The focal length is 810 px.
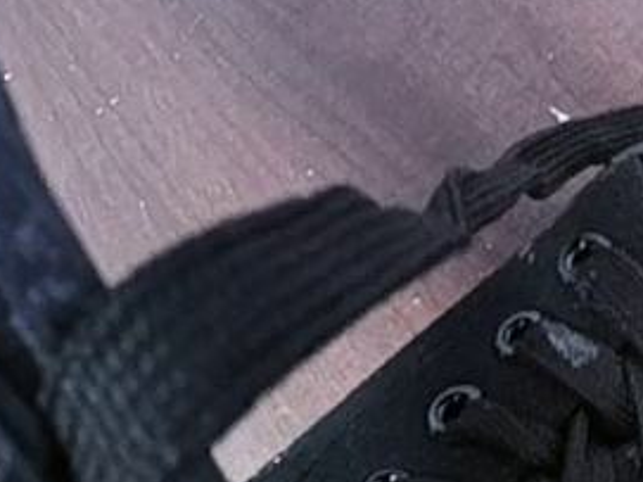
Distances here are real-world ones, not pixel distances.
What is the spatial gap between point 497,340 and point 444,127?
84 millimetres

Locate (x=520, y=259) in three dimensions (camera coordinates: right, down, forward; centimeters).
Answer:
(3.5, 0.3, 13.9)

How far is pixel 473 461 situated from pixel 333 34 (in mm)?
144

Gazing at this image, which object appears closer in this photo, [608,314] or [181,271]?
[181,271]

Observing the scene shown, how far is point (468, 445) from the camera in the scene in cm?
11.8

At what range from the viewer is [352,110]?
21.1cm

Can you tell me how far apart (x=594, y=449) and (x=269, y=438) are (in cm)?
8.8

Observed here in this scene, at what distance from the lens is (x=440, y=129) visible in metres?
0.199

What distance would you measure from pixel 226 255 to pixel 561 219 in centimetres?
10.1

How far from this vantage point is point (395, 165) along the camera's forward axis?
0.199 m

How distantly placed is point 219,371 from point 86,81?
0.757 ft

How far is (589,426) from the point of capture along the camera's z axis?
0.114 m

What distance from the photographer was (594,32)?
194 millimetres

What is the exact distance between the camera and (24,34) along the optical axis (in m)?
0.283

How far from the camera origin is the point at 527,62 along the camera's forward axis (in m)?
0.198

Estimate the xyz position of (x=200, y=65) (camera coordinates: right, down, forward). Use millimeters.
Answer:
(-36, -54, 239)

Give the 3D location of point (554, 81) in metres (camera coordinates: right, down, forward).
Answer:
(0.058, -0.039, 0.193)

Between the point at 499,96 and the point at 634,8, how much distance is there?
44 millimetres

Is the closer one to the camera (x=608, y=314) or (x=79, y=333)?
(x=79, y=333)

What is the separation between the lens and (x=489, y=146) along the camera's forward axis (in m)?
0.192
